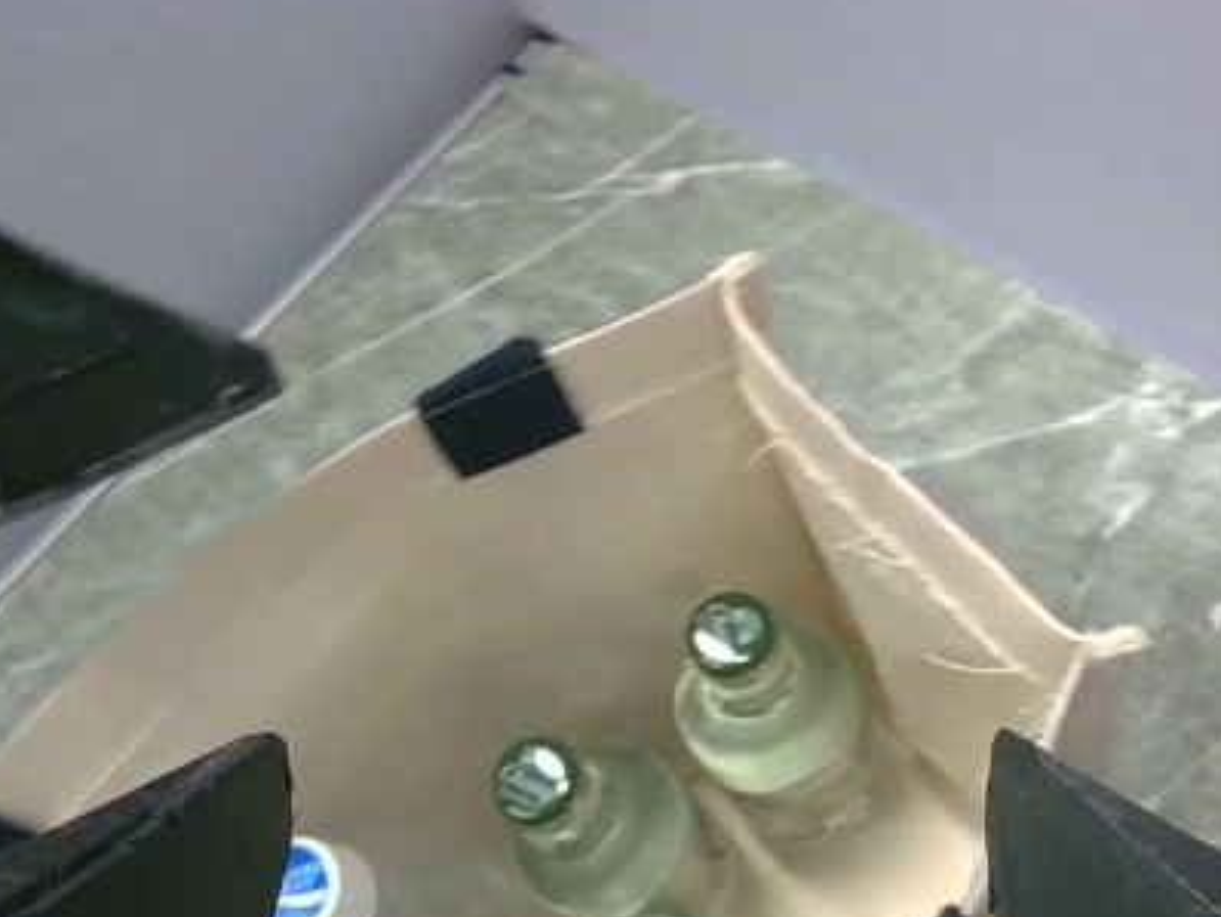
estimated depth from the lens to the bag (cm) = 37
